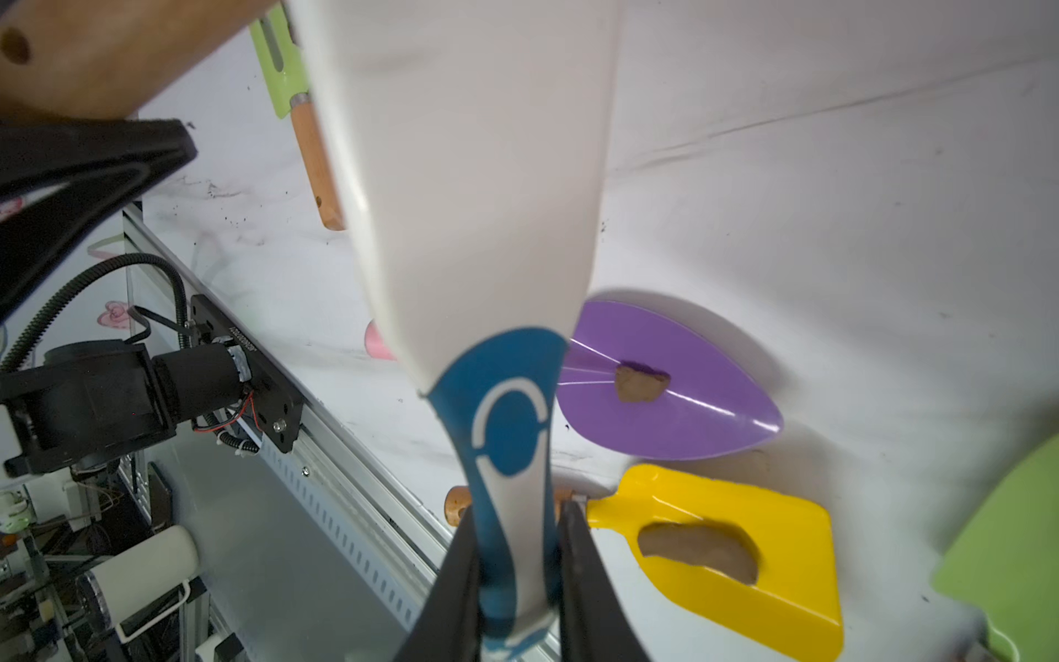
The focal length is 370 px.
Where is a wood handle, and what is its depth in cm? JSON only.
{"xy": [303, 118], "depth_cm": 24.3}
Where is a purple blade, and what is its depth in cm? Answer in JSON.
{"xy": [715, 415], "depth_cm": 16.0}
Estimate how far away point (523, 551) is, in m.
0.06
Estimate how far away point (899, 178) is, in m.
0.13
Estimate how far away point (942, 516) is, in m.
0.14
